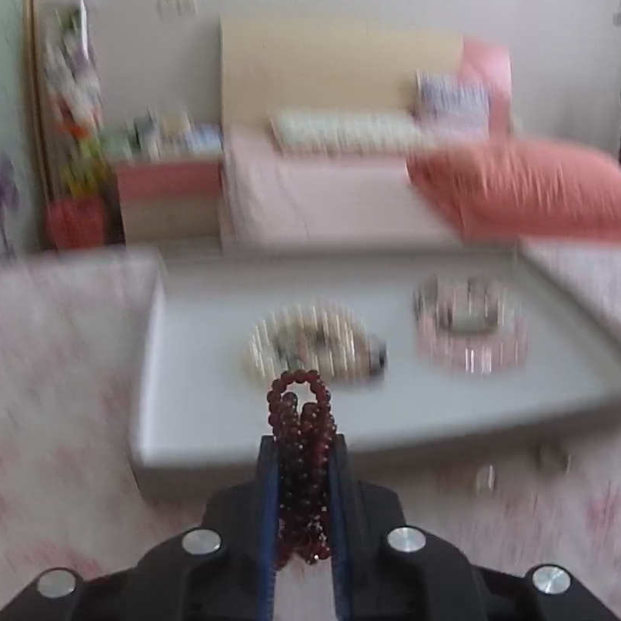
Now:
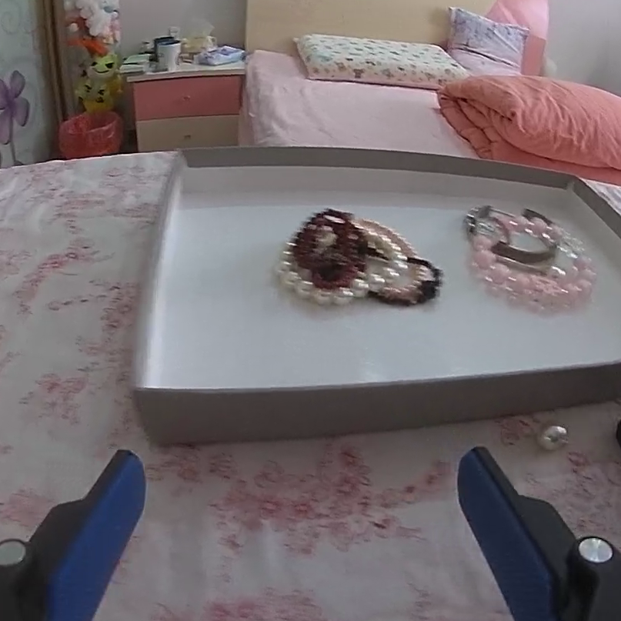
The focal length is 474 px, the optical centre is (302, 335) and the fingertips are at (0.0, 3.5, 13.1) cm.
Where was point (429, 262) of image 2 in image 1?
[378, 339]
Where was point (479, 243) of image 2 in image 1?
[425, 318]
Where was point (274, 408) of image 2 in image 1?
[242, 469]
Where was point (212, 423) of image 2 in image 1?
[194, 483]
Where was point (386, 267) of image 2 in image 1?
[339, 348]
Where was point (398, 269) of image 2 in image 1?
[349, 349]
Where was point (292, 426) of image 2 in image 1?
[258, 483]
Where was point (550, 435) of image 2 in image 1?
[480, 477]
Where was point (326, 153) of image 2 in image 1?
[289, 250]
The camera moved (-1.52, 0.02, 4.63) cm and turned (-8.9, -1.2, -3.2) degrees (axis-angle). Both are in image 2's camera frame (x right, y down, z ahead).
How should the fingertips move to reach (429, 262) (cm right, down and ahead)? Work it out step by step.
Match in image 1: (378, 339)
Lens distortion: too large to triangulate
Estimated depth ≈ 25.8 cm
Right of the camera ≈ 7.1 cm
Down from the camera ≈ -4.1 cm
Offset = (right, down, depth) − fingertips = (7.1, -4.1, 25.8) − (0.0, 3.5, 13.1) = (7.1, -7.6, 12.7) cm
Between the fingers? no
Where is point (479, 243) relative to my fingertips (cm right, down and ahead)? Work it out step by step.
Match in image 1: (425, 318)
Lens distortion: too large to triangulate
Estimated depth ≈ 27.6 cm
Right of the camera ≈ 11.0 cm
Down from the camera ≈ -5.7 cm
Offset = (right, down, depth) − fingertips = (11.0, -5.7, 27.6) − (0.0, 3.5, 13.1) = (11.0, -9.2, 14.5) cm
Between the fingers? no
